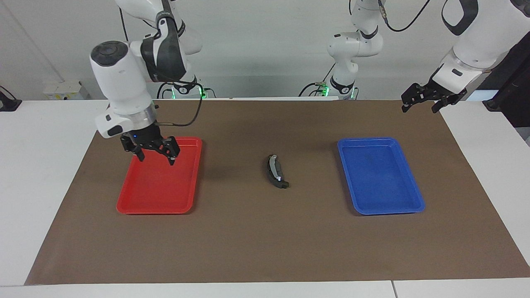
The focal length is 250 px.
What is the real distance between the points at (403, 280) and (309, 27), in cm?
144.0
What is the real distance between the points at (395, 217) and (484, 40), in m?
0.618
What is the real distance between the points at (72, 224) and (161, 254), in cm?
33.9
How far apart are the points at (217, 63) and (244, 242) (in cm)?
132.6
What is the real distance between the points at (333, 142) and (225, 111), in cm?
51.5
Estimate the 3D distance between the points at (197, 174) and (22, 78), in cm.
177.6
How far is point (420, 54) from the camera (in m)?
1.793
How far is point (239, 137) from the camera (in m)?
1.113
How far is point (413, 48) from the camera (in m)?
1.758
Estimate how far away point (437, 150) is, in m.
1.094
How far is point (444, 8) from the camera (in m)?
0.572
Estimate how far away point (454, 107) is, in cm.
124.7
